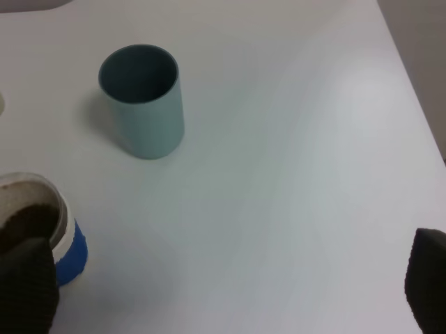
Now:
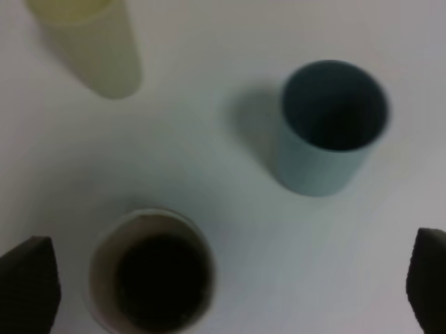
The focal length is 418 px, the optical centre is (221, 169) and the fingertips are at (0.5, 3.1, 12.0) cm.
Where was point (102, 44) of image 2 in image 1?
out of view
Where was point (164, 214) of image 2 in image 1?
[22, 179]
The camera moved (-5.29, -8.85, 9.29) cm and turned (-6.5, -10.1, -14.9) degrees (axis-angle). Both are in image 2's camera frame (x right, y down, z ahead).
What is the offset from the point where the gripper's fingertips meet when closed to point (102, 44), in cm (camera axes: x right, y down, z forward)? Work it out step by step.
Same point in image 1: out of view, so can't triangulate
Depth by eye ~ 30.8 cm
Right of the camera ~ -8.6 cm
Down from the camera ~ -9.1 cm
From the fingertips = (right, down, depth) - fingertips = (-8.6, -9.1, 30.8) - (0.5, 3.1, 12.0) = (-9.1, -12.2, 18.8) cm
Between the fingers? no
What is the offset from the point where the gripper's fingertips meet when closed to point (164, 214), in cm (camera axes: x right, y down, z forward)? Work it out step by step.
Same point in image 1: (22, 179)
Lens distortion: small
With the camera's turn undone = (22, 179) rotated by (6.5, 10.1, 14.9) degrees = (114, 93)
Parallax in y = 93 - 214 = -121 px
Pixels from centre = 93 - 169 = -76 px
Depth = (focal length * move down - pixels from centre * move ahead) / parallax = (418 * (-8.85) - (-76) * 9.29) / (-121) = (-3699.3 - (-706.04)) / (-121) = -2993.26 / (-121) = 24.7 cm
Right of the camera = (x - centre x) * depth / focal length = (164 - 221) * 24.7 / 418 = -3.4 cm
Down from the camera = (y - centre y) * depth / focal length = (214 - 169) * 24.7 / 418 = 2.7 cm
From the fingertips = (right, down, depth) - fingertips = (-3.4, 2.7, 24.7) - (0.5, 3.1, 12.0) = (-3.9, -0.4, 12.7) cm
Between the fingers? no
